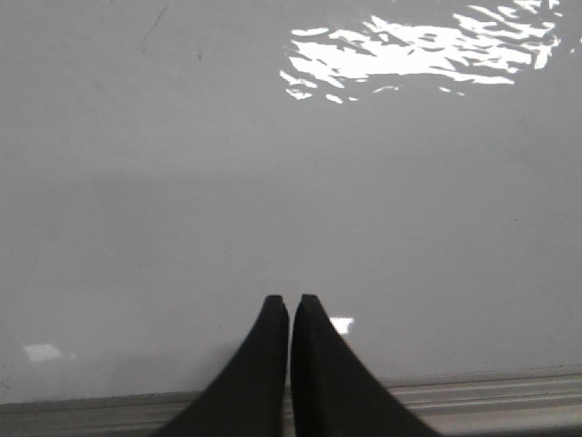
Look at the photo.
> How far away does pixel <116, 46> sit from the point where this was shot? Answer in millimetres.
150 mm.
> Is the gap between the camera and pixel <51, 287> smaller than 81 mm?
No.
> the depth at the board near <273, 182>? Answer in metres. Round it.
0.15 m.
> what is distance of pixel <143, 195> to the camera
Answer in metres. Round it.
0.15 m.
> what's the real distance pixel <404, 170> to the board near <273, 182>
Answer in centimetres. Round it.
4 cm.
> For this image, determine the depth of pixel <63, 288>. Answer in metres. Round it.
0.14 m.
